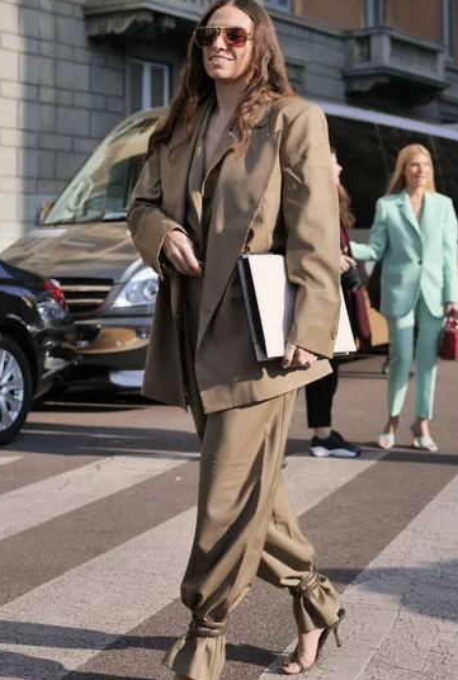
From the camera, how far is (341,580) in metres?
4.69

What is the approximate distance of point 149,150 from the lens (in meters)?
3.65

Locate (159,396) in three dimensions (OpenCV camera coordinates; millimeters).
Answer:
(-198, 160, 3641)

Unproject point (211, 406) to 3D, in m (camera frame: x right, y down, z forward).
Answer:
(-0.05, 0.18, 3.42)

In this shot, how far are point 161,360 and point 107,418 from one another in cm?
562

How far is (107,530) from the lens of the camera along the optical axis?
18.2ft

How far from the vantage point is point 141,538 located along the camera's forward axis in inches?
212

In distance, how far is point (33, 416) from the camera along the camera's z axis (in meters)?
9.40

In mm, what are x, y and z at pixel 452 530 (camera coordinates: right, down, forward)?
(955, 817, 5467)

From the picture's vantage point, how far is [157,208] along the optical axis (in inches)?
140

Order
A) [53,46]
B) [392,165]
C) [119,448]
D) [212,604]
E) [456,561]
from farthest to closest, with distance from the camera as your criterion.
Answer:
[53,46] → [392,165] → [119,448] → [456,561] → [212,604]

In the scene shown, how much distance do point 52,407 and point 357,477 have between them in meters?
3.69

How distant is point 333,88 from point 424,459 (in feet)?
68.3

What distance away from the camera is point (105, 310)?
973 cm

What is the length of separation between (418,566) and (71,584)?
4.29 feet

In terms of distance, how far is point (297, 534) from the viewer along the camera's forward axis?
12.0ft

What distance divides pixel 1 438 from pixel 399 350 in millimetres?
2516

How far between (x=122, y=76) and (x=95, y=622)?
17.9 metres

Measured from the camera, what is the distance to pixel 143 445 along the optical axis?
7.89m

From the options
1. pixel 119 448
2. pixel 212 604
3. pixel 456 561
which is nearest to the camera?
pixel 212 604

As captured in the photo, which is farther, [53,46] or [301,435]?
[53,46]

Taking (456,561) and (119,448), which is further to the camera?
(119,448)

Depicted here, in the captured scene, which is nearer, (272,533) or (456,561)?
(272,533)
